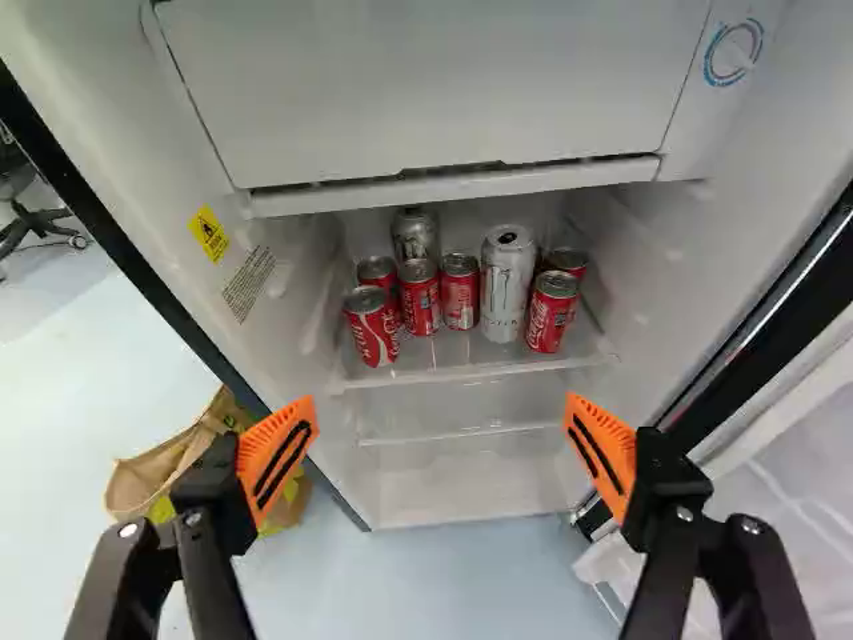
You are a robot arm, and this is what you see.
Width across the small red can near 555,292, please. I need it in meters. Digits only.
0.052
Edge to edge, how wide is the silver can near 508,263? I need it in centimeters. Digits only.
5.7
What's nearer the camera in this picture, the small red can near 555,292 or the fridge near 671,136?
fridge
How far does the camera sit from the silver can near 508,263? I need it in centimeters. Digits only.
36.0
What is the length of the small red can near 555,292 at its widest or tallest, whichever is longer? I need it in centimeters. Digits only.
11.0
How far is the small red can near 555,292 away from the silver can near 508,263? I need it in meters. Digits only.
0.068
